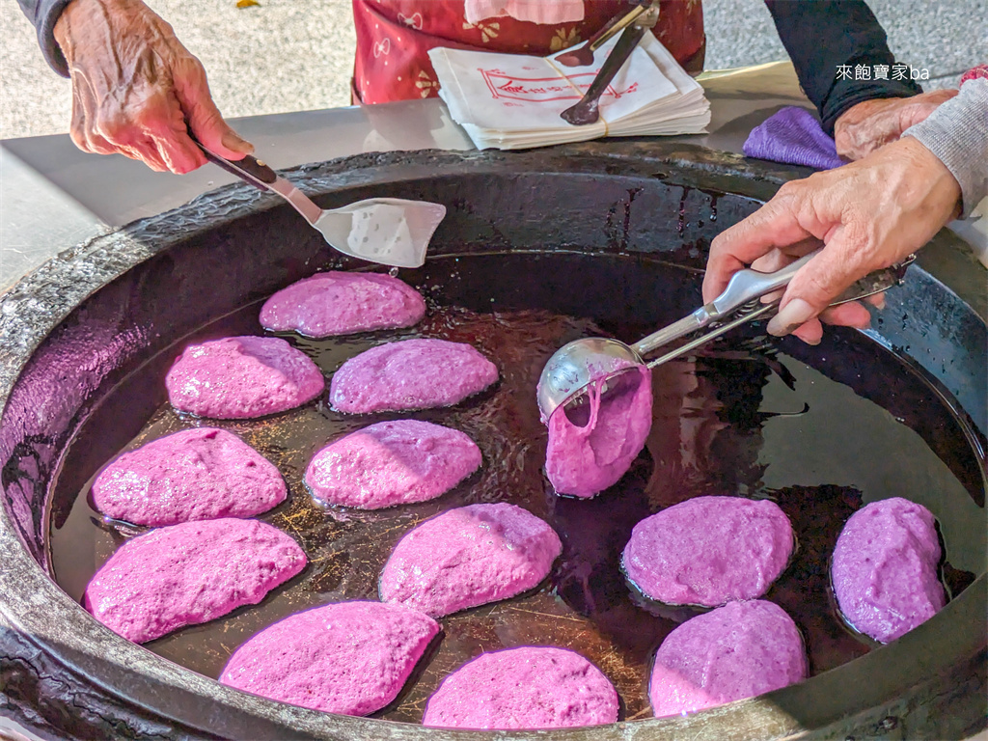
The depth of the purple cloth near (793, 140) is 904 mm.
The span of the purple sweet potato patty near (190, 576) along its longest direction is 109 mm.
Between the purple sweet potato patty near (190, 576) and the metal spatula, the nearer to the camera turns out to be the purple sweet potato patty.
